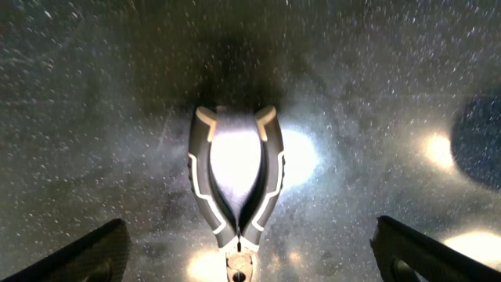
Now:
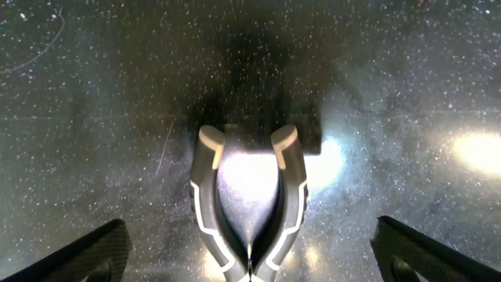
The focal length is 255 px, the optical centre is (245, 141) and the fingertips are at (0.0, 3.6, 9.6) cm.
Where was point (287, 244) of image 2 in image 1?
[270, 206]
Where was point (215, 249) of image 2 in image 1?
[209, 213]
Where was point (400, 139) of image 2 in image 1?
[357, 119]
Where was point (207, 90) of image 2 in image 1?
[202, 78]
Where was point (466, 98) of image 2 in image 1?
[404, 85]
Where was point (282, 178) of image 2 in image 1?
[265, 149]
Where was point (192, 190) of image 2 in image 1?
[190, 161]
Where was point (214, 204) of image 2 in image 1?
[208, 173]
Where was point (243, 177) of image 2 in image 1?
[230, 153]
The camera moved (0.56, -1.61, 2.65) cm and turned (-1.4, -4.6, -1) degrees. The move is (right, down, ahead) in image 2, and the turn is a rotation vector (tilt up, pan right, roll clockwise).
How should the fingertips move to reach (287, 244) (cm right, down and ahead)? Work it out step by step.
Match in image 1: (270, 206)
Lens distortion: small
Corrected for the turn = (270, 206) rotated by (1.4, 4.6, 1) degrees = (290, 201)
Shift in y = 201 - 244 = -43 px
Pixels from centre = 201 - 141 = 60 px
Depth = (focal length · move down - pixels from centre · move ahead) / shift = (255 · (-1.61) - 60 · 2.65) / (-43) = (-410.55 - 159) / (-43) = -569.55 / (-43) = 13.2 cm
Right of the camera = (x - centre x) · depth / focal length = (287 - 245) · 13.2 / 255 = 2.2 cm
Down from the camera = (y - centre y) · depth / focal length = (244 - 141) · 13.2 / 255 = 5.3 cm
From the fingertips = (right, down, depth) - fingertips = (2.2, 5.3, 13.2) - (0.0, 3.6, 9.6) = (2.2, 1.7, 3.6) cm
Between the fingers? no
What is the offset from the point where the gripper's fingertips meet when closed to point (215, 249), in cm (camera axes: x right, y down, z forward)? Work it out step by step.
Match in image 1: (209, 213)
Lens distortion: small
Corrected for the turn = (209, 213) rotated by (1.4, 4.6, 1) degrees = (229, 205)
Shift in y = 205 - 249 = -44 px
Pixels from centre = 205 - 141 = 64 px
Depth = (focal length · move down - pixels from centre · move ahead) / shift = (255 · (-1.61) - 64 · 2.65) / (-44) = (-410.55 - 169.6) / (-44) = -580.15 / (-44) = 13.2 cm
Right of the camera = (x - centre x) · depth / focal length = (215 - 245) · 13.2 / 255 = -1.6 cm
Down from the camera = (y - centre y) · depth / focal length = (249 - 141) · 13.2 / 255 = 5.6 cm
From the fingertips = (right, down, depth) - fingertips = (-1.6, 5.6, 13.2) - (0.0, 3.6, 9.6) = (-1.6, 2.0, 3.6) cm
Between the fingers? no
